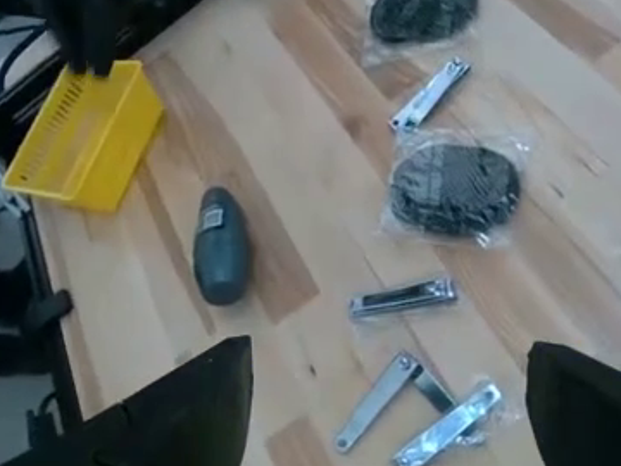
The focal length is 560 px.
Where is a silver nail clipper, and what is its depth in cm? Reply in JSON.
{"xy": [414, 113], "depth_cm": 44.9}
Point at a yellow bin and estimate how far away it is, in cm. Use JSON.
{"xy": [92, 99], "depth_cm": 60.4}
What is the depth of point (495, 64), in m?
0.45
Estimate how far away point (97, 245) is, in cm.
54.2
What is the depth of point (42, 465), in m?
0.06
